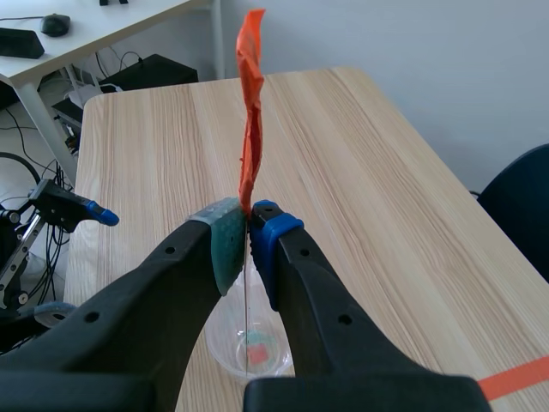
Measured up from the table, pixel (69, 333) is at 33.4 cm.
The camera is 39.6 cm above the table.
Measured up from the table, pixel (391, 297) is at 0.0 cm.
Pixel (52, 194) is 12.8 cm above the table.
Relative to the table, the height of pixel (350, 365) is 33.7 cm.
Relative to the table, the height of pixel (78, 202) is 12.2 cm.
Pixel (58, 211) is 10.8 cm above the table.
